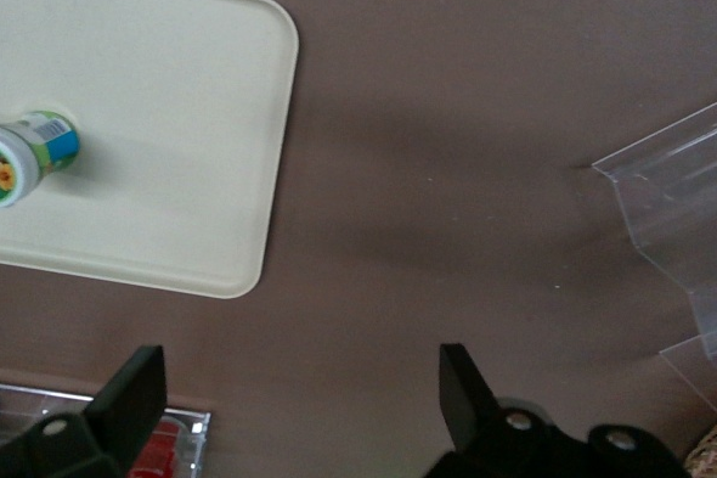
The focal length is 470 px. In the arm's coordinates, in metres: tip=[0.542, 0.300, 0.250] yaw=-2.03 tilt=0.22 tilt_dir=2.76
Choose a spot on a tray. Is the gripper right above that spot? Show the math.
Tray: at (170, 71)
Where the gripper would land: (317, 145)
Offset right in the image ≈ -0.116 m
Offset up in the image ≈ 0.065 m
Image right, in the arm's axes = (cos(yaw), sin(yaw)) = (cos(-2.03), sin(-2.03)) = (-0.443, -0.896)
Image up, in the arm's axes = (-sin(yaw), cos(yaw)) = (0.896, -0.443)
Move = offset right × image right + offset up × image up = -0.116 × (-0.443, -0.896) + 0.065 × (0.896, -0.443) = (0.110, 0.075) m
New position = tip + move = (0.542, 0.300) + (0.110, 0.075) = (0.652, 0.375) m
Distance to move = √(0.110² + 0.075²) = 0.133 m
Lined up (within 0.02 m)? 0.133 ≥ 0.02, so no
